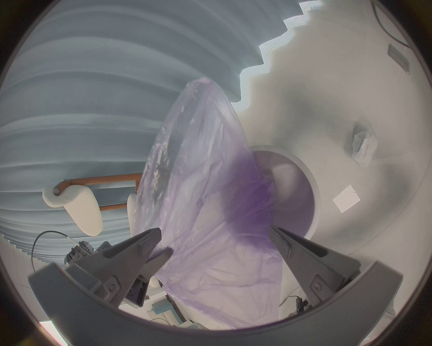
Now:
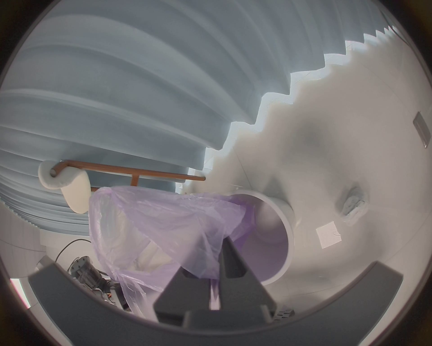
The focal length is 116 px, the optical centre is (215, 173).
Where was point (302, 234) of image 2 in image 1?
[322, 191]
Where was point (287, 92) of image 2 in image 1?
[261, 63]
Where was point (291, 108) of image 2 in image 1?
[270, 76]
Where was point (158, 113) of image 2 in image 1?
[147, 112]
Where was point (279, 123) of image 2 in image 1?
[263, 93]
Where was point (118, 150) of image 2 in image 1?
[117, 159]
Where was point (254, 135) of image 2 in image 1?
[244, 112]
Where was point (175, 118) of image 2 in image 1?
[163, 113]
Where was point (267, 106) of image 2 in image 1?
[248, 82]
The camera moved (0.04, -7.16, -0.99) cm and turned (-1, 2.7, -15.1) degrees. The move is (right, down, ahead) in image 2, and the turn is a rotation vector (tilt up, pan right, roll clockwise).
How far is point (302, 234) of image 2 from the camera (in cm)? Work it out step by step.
Match in image 1: (322, 191)
Lens distortion: too large to triangulate
Depth ~ 30.8 cm
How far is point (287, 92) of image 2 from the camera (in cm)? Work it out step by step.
Match in image 1: (261, 63)
Lens distortion: too large to triangulate
Depth ~ 36.0 cm
